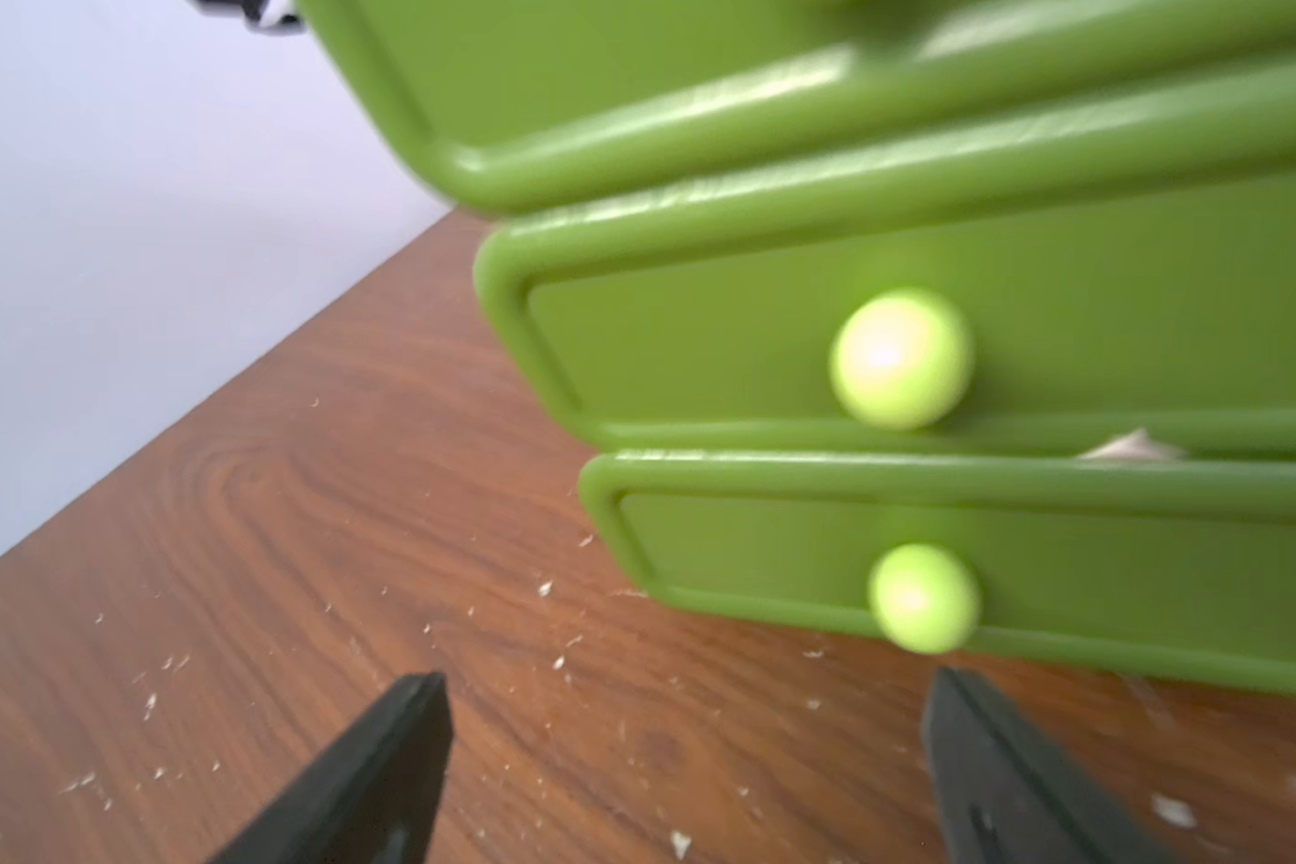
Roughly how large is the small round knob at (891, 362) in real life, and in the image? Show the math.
True size: about 2.3 cm
Edge pixels: (832, 376), (970, 345)
Size in pixels = sqrt((970 - 832)^2 + (376 - 345)^2) = 141 px
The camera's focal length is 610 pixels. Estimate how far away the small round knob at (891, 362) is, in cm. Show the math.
Depth = focal length * true size / size in pixels = 610 * 2.3 / 141 = 10.0 cm
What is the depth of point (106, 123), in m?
0.514
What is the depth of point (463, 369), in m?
0.413
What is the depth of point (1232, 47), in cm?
7.6
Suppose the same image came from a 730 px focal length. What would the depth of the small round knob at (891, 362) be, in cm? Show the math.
Depth = focal length * true size / size in pixels = 730 * 2.3 / 141 = 11.9 cm
